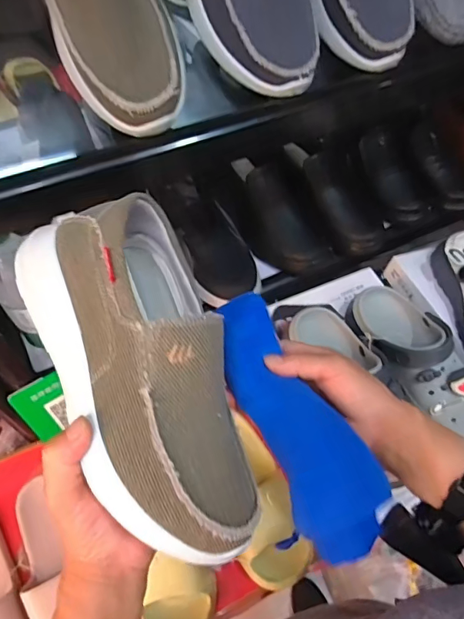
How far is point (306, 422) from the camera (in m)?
0.34
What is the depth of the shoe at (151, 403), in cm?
31.1
